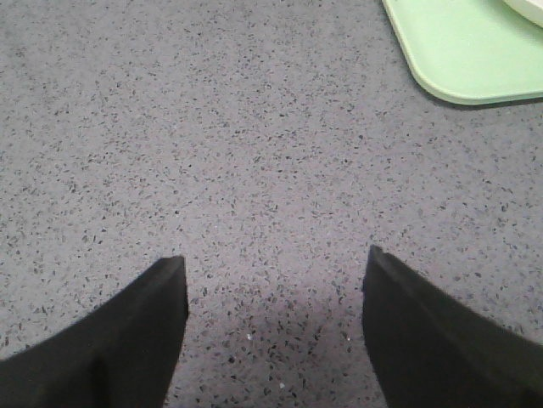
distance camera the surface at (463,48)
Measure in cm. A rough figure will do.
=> 30 cm
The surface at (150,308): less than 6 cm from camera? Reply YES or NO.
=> NO
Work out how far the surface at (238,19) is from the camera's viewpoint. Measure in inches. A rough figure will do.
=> 13 in
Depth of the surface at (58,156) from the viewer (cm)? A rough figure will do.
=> 26 cm
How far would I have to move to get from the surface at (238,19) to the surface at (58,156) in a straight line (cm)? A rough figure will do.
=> 17 cm
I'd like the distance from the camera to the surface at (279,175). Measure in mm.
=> 254 mm
